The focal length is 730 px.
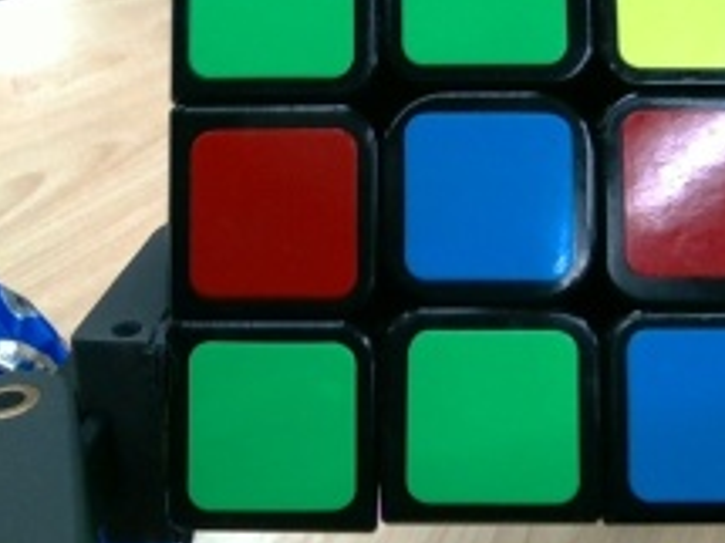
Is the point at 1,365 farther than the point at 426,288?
Yes

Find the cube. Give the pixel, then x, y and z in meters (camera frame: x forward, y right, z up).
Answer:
(487, 207), at (0.072, 0.012, 0.006)

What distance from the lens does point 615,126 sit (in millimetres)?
71

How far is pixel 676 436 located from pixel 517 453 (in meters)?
0.016

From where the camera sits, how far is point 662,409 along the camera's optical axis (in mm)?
72

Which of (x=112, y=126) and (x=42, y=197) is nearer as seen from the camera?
(x=42, y=197)

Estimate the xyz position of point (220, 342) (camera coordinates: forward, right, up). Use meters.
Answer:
(0.074, -0.014, -0.007)

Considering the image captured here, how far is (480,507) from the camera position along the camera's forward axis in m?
0.074

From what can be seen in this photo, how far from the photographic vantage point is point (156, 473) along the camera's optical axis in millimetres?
76

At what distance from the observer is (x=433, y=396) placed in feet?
0.240

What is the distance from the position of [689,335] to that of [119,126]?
294 mm

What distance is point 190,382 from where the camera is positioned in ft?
0.246

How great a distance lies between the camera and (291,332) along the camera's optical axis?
0.074m

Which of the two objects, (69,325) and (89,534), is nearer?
(89,534)

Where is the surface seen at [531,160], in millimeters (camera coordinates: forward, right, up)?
(71, 17, 11)

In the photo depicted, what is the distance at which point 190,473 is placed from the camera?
7.6 centimetres

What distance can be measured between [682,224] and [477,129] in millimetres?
22

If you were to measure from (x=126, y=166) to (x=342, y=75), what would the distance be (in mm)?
248
